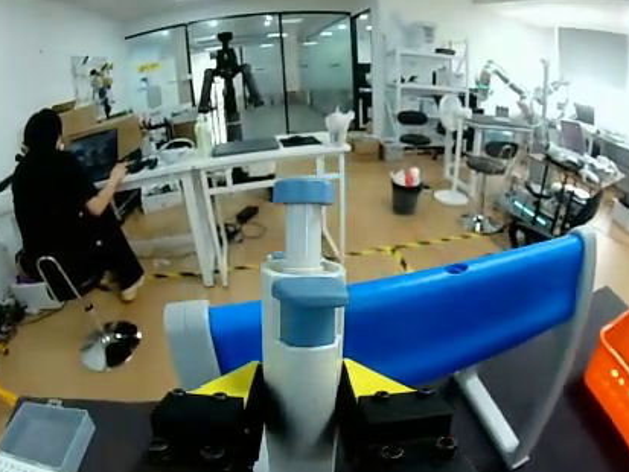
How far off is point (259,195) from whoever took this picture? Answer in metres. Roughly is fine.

Roughly 3.12m.

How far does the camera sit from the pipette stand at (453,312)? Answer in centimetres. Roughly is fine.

Roughly 16cm.

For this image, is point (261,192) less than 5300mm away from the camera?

Yes.

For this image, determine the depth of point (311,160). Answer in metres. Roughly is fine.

Roughly 3.87m.

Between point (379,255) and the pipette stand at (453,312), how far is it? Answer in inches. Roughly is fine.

Roughly 78in.

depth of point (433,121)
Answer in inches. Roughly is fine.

Roughly 157in.

